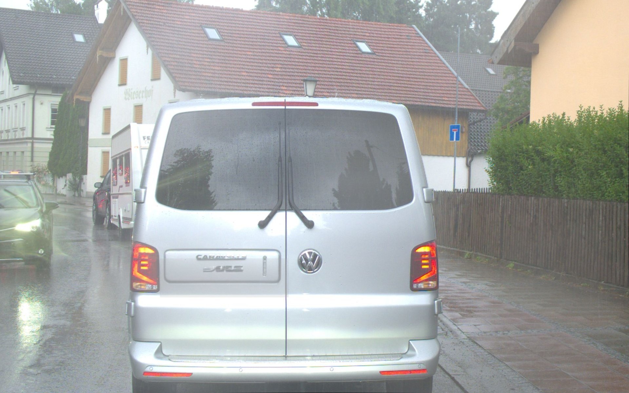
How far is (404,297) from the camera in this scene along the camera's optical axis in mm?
6268

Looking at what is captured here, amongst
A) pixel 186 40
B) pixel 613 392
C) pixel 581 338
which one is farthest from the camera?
pixel 186 40

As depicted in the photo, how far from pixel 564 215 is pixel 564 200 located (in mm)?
225

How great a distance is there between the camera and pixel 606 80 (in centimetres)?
2131

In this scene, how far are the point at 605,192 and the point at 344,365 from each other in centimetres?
892

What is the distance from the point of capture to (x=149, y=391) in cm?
618

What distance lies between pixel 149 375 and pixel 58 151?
66.2 m

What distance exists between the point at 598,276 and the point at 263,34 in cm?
3892

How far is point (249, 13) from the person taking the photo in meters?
53.1

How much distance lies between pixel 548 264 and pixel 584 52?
746 centimetres

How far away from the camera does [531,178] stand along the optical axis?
16.8m

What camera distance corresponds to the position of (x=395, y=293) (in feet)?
20.5

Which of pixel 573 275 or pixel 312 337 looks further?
pixel 573 275

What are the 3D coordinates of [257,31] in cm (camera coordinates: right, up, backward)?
(-254, 742, -5195)

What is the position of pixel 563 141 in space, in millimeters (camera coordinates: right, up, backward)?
(3529, 715, -15768)

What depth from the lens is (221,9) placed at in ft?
173

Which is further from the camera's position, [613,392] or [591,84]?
[591,84]

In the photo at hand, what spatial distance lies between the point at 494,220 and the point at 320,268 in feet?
40.3

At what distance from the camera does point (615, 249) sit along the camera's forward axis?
44.7 ft

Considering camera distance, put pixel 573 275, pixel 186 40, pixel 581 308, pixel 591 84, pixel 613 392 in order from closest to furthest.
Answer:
pixel 613 392 → pixel 581 308 → pixel 573 275 → pixel 591 84 → pixel 186 40

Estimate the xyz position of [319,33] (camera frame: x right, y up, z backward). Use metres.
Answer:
(0.35, 7.52, -53.52)

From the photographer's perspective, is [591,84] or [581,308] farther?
[591,84]

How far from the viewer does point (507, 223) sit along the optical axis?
17686 mm
